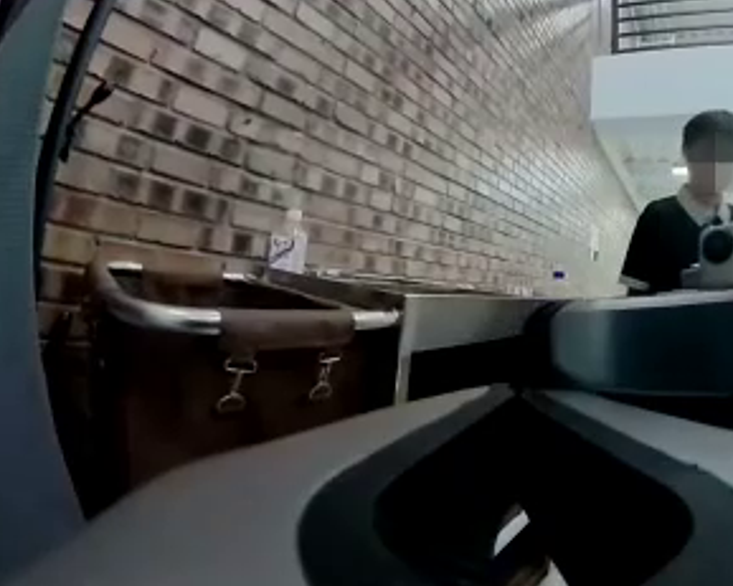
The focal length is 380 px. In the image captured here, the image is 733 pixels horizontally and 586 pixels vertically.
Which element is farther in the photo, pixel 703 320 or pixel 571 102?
pixel 571 102

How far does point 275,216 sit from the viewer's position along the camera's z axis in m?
0.885

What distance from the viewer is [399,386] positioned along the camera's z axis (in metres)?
0.527

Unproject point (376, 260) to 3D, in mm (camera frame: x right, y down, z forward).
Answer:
(27, -93, 1124)

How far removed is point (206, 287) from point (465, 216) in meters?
0.972

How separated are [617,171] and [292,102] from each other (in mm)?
3905

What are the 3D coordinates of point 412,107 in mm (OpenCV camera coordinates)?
(115, -570, 1107)

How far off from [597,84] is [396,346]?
3.097 metres

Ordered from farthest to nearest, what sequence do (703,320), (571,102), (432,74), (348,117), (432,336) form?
(571,102) → (432,74) → (348,117) → (432,336) → (703,320)

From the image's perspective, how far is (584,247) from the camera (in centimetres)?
269.5

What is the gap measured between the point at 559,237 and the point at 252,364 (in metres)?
2.286

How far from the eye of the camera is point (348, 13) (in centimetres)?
87.3

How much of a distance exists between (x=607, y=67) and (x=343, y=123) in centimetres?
274.4

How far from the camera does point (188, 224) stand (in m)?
0.762

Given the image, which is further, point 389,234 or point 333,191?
point 389,234

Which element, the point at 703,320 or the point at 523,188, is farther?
the point at 523,188

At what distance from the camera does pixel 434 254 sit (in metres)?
1.317

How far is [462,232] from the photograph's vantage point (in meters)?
1.411

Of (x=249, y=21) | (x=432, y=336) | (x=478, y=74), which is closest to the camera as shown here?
(x=432, y=336)

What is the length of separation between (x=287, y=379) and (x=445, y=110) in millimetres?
1117

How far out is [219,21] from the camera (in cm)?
68.6

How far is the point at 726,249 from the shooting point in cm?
12.9

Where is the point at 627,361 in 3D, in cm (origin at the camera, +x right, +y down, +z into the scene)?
(7.3, 2.4, 9.5)
